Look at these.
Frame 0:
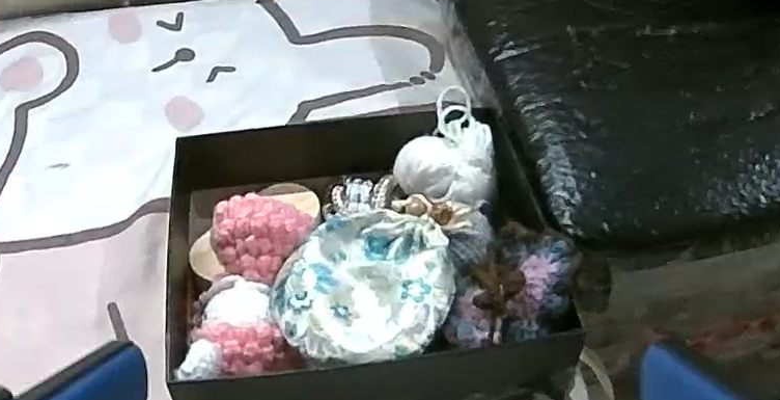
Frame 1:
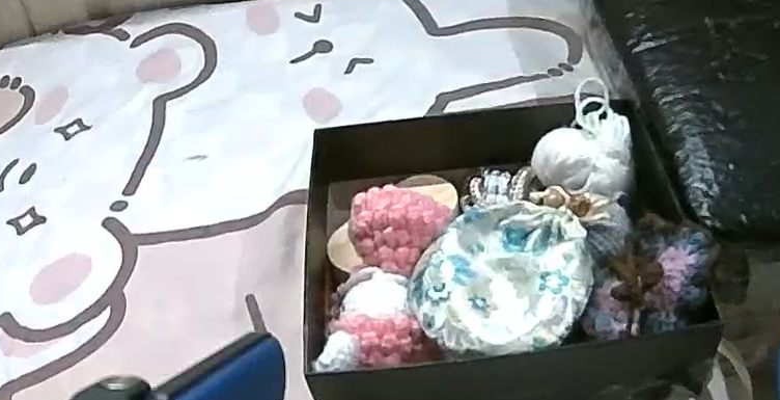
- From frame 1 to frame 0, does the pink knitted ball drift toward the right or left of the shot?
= left
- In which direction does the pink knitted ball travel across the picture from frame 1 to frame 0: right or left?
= left
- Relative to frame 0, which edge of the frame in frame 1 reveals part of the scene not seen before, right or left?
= left
